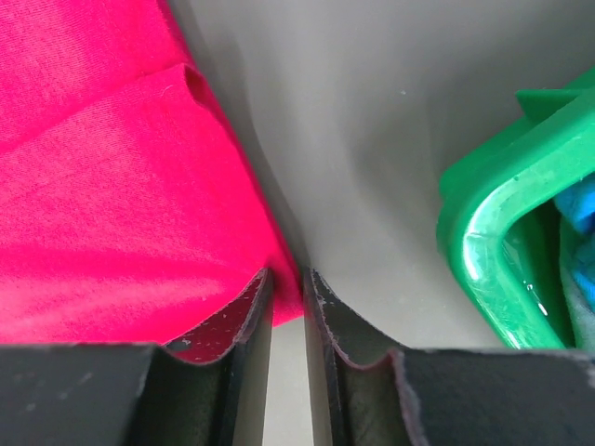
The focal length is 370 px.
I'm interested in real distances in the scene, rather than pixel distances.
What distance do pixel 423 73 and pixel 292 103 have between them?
0.154ft

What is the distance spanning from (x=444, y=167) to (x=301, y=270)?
0.229ft

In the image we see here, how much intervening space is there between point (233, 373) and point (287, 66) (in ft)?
0.356

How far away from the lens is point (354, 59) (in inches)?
4.96

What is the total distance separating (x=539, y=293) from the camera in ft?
0.474

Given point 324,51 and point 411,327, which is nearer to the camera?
point 324,51

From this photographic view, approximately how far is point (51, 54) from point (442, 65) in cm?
13.5

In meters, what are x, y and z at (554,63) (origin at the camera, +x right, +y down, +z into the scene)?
(0.088, -0.056, 0.124)

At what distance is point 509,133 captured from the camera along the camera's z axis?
0.398ft

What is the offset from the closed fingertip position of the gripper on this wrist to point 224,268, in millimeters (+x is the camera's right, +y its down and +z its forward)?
(-26, -3, 0)

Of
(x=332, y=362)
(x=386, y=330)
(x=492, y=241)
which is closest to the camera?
(x=332, y=362)

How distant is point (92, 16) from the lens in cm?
12.0

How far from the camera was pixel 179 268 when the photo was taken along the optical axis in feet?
0.491

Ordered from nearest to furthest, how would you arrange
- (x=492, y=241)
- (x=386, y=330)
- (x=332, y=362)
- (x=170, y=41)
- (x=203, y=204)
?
(x=332, y=362), (x=492, y=241), (x=170, y=41), (x=203, y=204), (x=386, y=330)

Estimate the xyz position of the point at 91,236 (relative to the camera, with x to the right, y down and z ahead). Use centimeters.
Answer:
(-8.4, 0.4, 14.7)

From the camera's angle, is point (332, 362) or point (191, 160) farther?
point (191, 160)

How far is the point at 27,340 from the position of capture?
0.544ft

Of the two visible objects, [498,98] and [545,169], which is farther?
[498,98]

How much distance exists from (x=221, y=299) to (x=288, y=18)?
0.110 metres

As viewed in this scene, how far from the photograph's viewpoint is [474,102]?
0.423 feet

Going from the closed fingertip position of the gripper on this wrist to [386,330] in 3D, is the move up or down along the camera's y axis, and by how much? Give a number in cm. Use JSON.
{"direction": "down", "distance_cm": 2.6}

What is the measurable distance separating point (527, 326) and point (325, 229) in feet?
0.256

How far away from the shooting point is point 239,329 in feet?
0.279

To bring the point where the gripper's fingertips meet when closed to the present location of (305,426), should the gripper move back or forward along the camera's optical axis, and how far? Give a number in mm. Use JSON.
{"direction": "forward", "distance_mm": 34}

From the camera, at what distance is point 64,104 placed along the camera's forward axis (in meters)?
0.130

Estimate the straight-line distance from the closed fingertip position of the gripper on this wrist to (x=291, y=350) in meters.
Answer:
0.042

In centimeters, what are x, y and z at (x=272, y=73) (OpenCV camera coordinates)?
(-0.9, -5.4, 12.9)
